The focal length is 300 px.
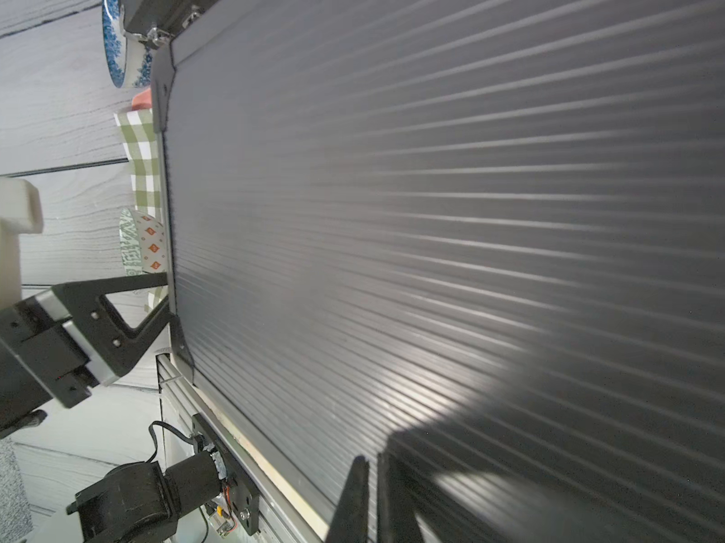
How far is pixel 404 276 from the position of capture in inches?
3.22

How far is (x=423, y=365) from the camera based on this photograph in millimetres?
82

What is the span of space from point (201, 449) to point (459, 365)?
0.48 meters

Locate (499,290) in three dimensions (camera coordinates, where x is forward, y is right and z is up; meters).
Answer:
(0.065, 0.030, -0.004)

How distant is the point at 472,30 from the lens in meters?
0.06

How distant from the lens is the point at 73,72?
45.4cm

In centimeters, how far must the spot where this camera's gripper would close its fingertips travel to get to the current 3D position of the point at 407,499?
1.8

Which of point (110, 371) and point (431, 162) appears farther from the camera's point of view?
point (110, 371)

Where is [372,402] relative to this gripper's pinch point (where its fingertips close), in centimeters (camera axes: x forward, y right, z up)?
(0.4, -0.2, 1.3)

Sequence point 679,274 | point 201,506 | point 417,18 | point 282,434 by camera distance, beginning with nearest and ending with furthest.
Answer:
1. point 679,274
2. point 417,18
3. point 282,434
4. point 201,506

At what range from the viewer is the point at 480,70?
0.204 ft

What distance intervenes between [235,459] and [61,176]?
470mm

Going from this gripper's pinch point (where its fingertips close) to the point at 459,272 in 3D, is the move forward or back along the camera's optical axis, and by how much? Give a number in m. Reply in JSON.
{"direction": "back", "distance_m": 0.023}

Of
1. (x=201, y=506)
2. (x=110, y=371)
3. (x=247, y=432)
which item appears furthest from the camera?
(x=201, y=506)

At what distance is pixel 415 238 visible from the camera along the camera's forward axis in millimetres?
78

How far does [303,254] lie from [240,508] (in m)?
0.40

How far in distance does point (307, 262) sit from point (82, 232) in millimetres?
585

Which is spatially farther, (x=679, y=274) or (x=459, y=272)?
(x=459, y=272)

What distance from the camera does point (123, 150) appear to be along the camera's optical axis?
484 mm

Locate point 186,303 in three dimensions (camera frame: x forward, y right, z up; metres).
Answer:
(0.218, -0.122, -0.021)

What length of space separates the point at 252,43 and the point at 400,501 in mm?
149

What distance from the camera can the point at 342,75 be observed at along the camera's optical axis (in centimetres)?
8.9

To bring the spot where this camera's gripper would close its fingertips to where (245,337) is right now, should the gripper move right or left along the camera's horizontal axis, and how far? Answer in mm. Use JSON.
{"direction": "left", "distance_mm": 63}

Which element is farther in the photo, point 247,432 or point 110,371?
point 110,371

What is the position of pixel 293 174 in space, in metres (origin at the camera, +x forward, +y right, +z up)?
(0.110, -0.024, 0.032)

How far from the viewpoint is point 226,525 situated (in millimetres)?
406

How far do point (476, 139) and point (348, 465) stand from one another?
0.348 feet
